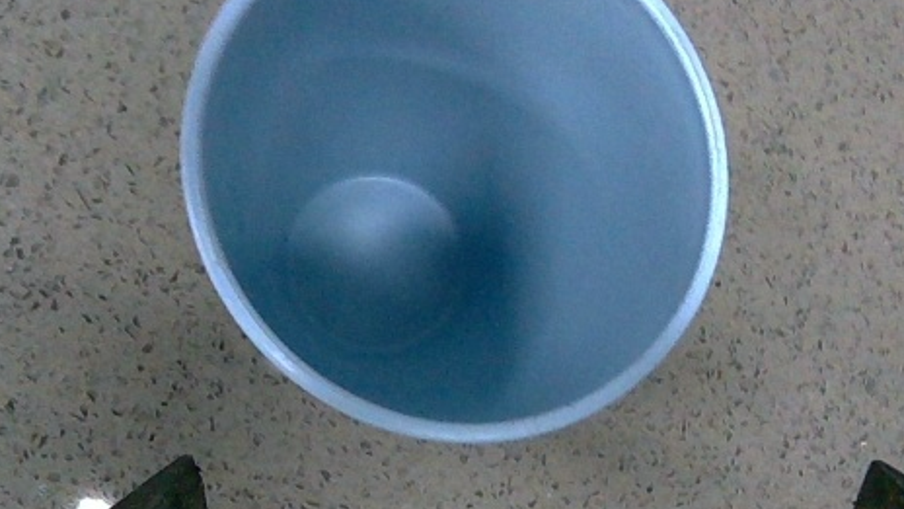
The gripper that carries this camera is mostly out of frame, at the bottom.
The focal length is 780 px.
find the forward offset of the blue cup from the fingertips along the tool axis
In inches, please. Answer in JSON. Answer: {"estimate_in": 4.3}
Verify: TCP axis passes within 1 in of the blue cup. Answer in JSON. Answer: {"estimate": true}
